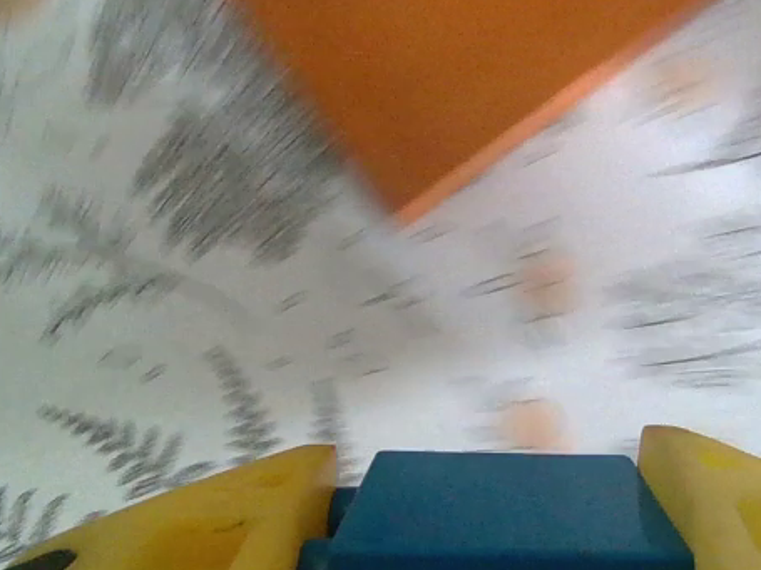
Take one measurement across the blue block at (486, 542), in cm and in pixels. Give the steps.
Real span ≈ 3.7 cm
Edge pixels: (331, 542), (683, 542)
Span in pixels = 683 - 331 = 352 px
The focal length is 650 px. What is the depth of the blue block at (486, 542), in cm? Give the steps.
Depth = focal length * real span / span in pixels = 650 * 3.7 / 352 = 6.8 cm
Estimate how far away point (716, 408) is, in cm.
15.5
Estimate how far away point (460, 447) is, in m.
0.155
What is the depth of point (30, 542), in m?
0.153
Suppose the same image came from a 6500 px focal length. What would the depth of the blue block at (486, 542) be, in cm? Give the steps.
Depth = focal length * real span / span in pixels = 6500 * 3.7 / 352 = 68.3 cm
